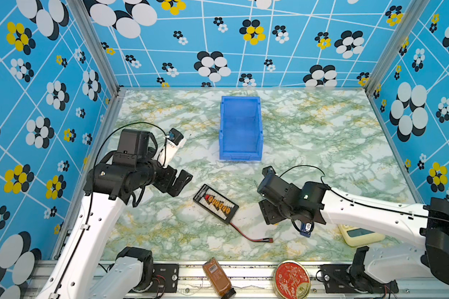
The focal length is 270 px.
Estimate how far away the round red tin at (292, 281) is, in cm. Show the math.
Edge pixels: (272, 281), (311, 281)
True size: about 10.6 cm
Size in pixels = 311 - 272 = 39 px
Depth = focal length * true size / size in pixels = 270 * 10.6 / 39 = 73.4 cm
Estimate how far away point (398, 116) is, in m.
1.056
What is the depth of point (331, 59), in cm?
113.2
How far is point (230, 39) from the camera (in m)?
1.082
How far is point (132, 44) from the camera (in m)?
1.089
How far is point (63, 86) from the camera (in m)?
0.907
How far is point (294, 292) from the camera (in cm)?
69.5
